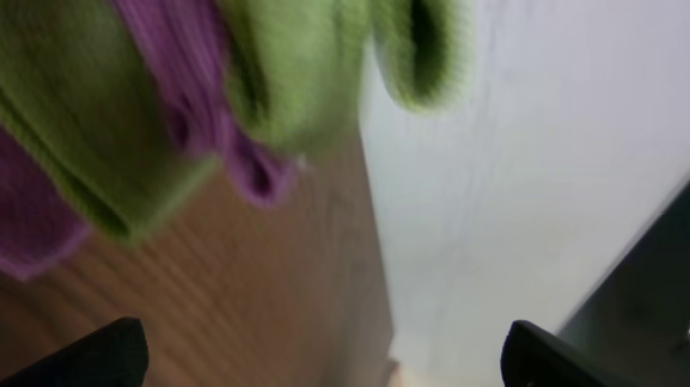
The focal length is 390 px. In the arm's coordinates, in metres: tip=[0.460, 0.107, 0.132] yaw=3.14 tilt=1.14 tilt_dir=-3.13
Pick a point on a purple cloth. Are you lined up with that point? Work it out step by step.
Purple cloth: pixel (207, 129)
Spot straight below the gripper: (56, 244)
Gap right in the picture: about 0.021 m
Gap up in the picture: about 0.042 m
Picture right, in the arm's axes = (cos(yaw), sin(yaw)) = (cos(3.14), sin(3.14)) = (-1.000, 0.002)
Picture up, in the arm's axes = (-sin(yaw), cos(yaw)) = (-0.002, -1.000)
Move = gap right * picture right + gap up * picture up = 0.021 * (-1.000, 0.002) + 0.042 * (-0.002, -1.000) = (-0.021, -0.042) m
New position = tip + move = (0.460, 0.107) + (-0.021, -0.042) = (0.439, 0.065) m
Distance to move = sqrt((-0.021)^2 + (-0.042)^2) = 0.047 m
Lined up (within 0.02 m)? 0.047 >= 0.02, so no
